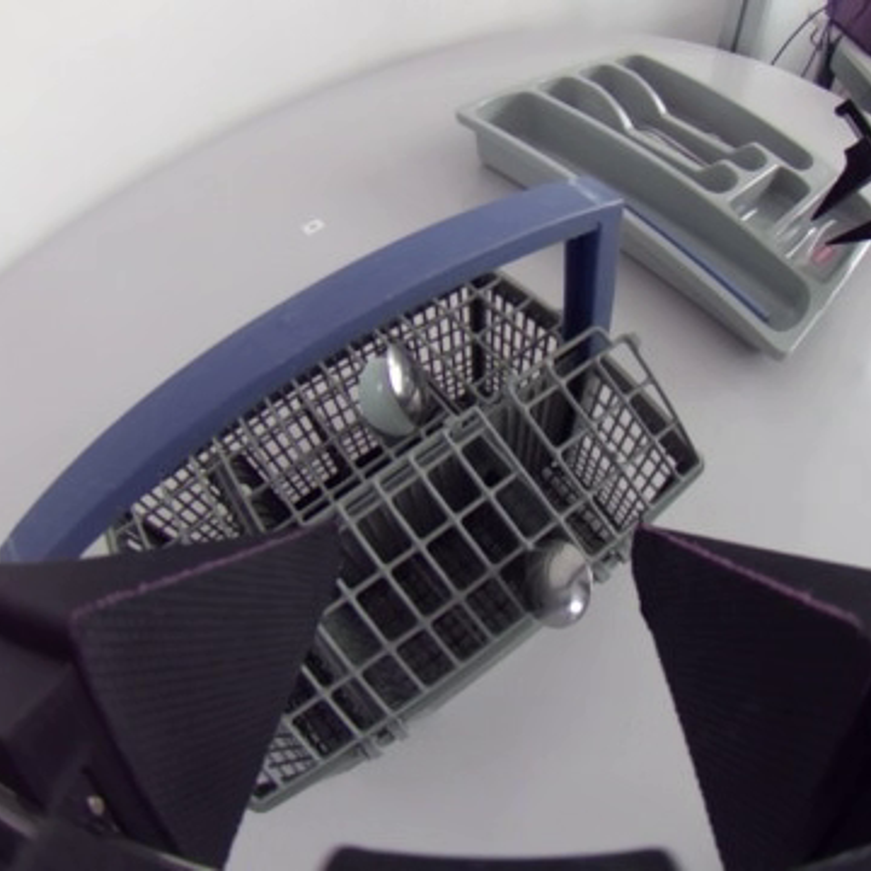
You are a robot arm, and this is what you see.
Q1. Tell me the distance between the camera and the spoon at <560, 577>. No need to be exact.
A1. 16 centimeters.

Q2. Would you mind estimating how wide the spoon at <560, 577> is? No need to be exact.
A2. I'd put it at 2 centimeters.

